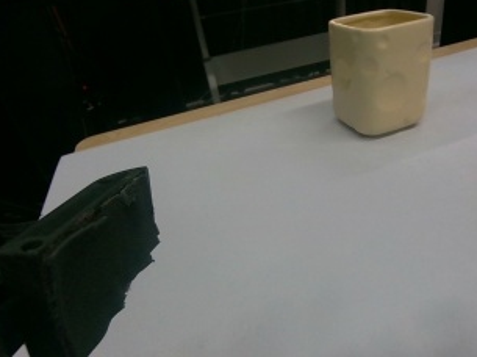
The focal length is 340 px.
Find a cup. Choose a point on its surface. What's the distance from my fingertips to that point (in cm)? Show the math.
Where the fingertips would meet: at (318, 192), depth ≈ 11.4 cm
Cup: at (380, 39), depth ≈ 30.2 cm
Forward = object depth - fingertip depth = 30.2 - 11.4 = 18.8 cm
Right of the fingertips ≈ 7.2 cm
Down from the fingertips ≈ -12.3 cm
Total distance = sqrt(forward^2 + right^2 + down^2) = sqrt(18.8^2 + 7.2^2 + (-12.3)^2) = 23.6 cm
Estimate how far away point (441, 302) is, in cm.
19.5
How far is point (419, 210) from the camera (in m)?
0.261
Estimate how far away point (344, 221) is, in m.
0.260
